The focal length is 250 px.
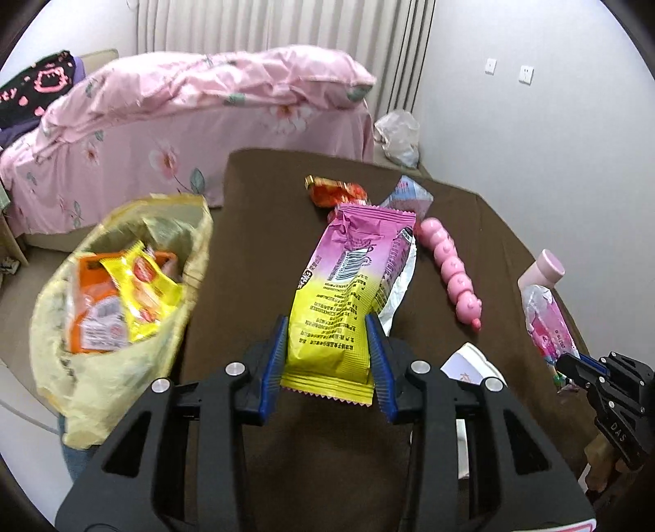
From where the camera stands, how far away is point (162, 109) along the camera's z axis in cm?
40.1

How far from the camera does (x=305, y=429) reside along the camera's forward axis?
5.08 inches

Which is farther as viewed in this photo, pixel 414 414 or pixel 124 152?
pixel 124 152

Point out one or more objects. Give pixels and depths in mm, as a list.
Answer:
- yellow trash bag (119,323): 172 mm
- pink segmented toy (452,271): 234 mm
- pink-and-yellow snack wrapper (348,286): 126 mm

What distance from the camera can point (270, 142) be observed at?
0.492 m

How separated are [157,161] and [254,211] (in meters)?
0.452

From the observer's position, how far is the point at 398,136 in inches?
64.46

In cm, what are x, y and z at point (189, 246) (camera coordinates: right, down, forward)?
(-15.7, -1.7, 26.4)

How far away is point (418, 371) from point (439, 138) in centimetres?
184.3

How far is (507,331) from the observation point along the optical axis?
219 millimetres

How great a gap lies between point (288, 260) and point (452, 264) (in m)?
0.166

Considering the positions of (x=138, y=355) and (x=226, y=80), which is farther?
(x=226, y=80)

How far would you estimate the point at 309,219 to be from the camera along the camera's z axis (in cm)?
28.1

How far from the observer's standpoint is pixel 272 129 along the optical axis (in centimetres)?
47.2

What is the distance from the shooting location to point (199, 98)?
40.5 centimetres

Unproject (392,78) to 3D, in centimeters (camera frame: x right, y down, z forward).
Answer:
(59.0, -159.1, 171.0)

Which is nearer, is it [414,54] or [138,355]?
[138,355]

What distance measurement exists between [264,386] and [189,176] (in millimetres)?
609
